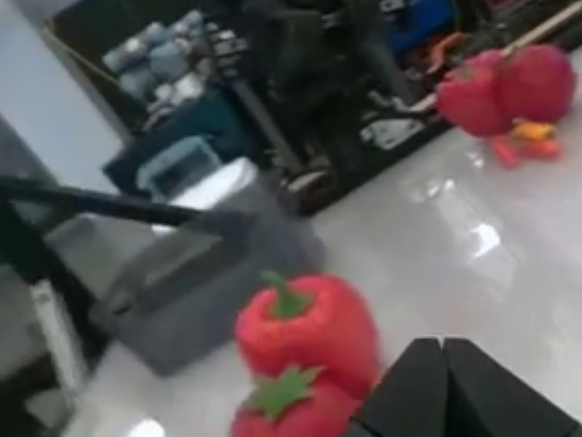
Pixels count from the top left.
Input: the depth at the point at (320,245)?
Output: Approximately 66.2 cm.
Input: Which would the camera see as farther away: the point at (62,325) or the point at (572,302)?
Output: The point at (62,325).
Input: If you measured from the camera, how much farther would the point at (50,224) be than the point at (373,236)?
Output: Approximately 17.6 cm.
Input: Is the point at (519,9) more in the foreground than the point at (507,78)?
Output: No.
